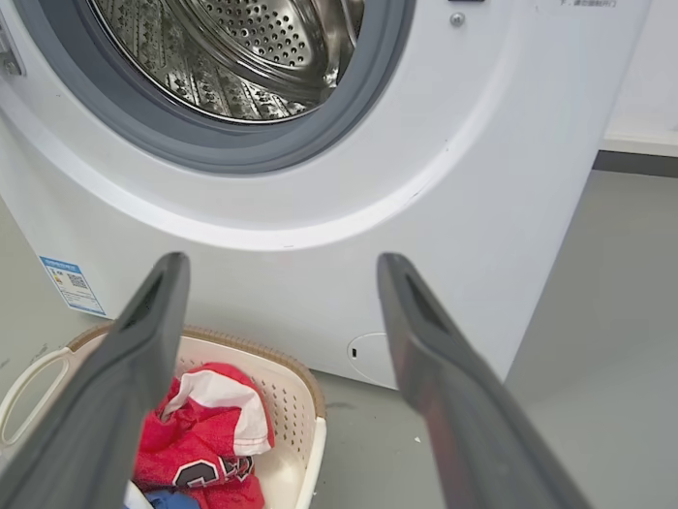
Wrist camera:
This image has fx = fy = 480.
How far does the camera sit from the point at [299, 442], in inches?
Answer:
around 20.3 inches
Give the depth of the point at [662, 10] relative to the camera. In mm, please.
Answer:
around 786 millimetres
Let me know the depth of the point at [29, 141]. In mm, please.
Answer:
around 457 millimetres
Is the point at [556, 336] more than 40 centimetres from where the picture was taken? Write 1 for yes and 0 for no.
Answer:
1
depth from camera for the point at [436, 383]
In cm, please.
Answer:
around 8.6 centimetres
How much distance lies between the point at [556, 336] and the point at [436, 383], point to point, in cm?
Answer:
around 68.3 centimetres
